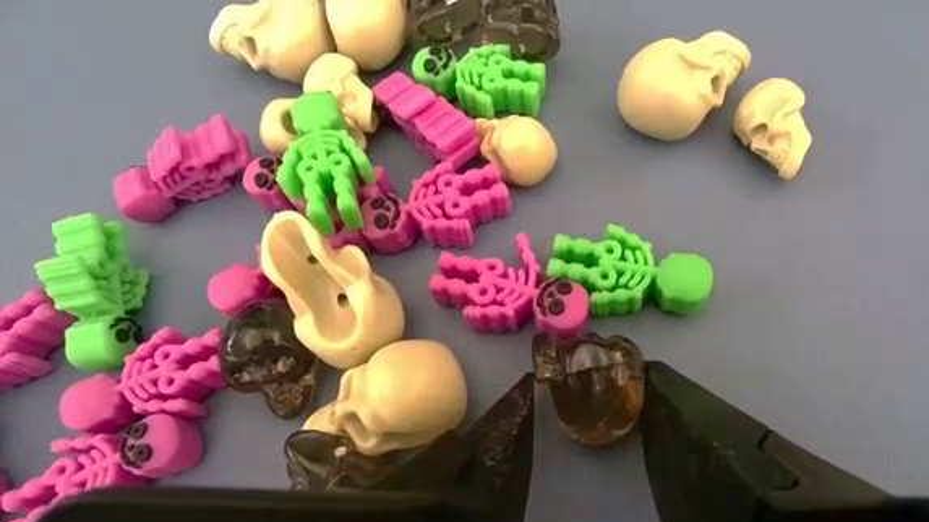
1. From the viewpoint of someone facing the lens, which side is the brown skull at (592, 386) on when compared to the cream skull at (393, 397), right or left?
left
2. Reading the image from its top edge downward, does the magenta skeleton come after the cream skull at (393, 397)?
no
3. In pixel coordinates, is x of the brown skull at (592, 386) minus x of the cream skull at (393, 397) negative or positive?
positive
